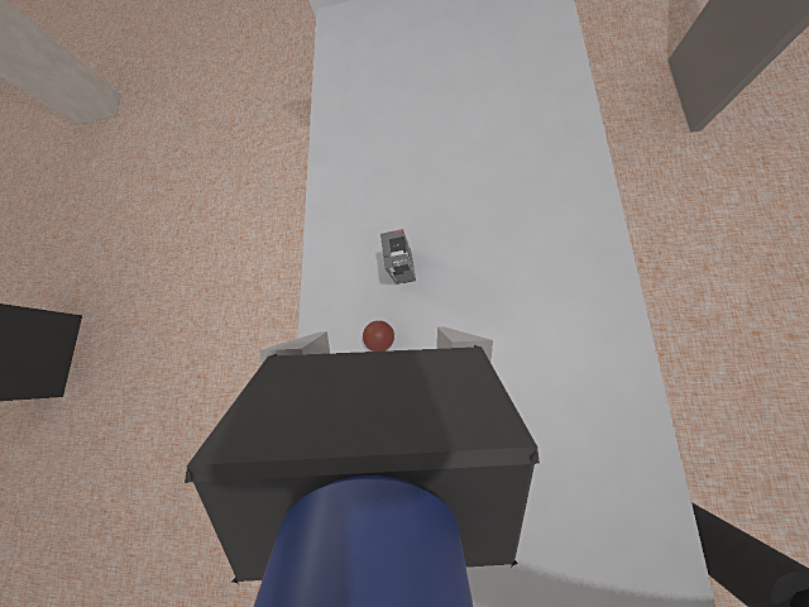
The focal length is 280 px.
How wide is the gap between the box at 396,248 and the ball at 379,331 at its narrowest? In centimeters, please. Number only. 7.8
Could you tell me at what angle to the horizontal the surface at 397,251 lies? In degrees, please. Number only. 0
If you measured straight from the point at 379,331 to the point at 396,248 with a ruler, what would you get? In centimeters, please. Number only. 14.3
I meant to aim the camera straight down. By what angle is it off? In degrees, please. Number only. 17
